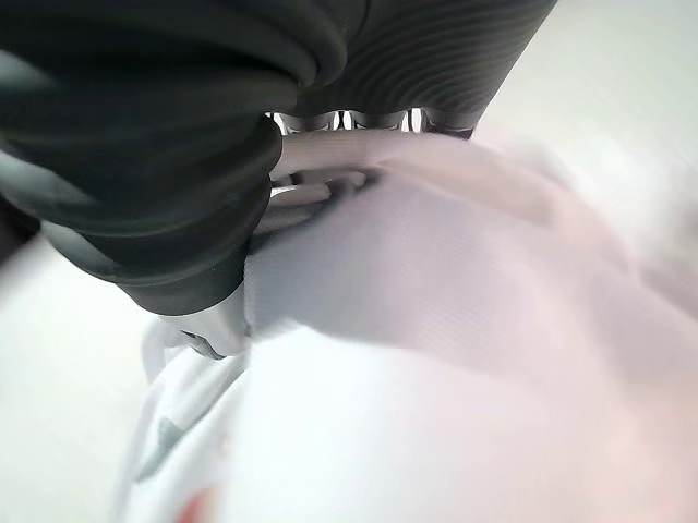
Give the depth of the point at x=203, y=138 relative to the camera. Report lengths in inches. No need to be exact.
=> About 2in.
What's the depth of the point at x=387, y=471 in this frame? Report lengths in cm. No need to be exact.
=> Estimated at 10cm.
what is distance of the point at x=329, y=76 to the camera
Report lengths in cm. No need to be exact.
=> Looks like 6cm.
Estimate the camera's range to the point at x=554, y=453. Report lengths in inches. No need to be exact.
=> Depth: 4in.
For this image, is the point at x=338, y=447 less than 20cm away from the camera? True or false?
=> true
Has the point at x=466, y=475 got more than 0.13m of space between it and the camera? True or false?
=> false
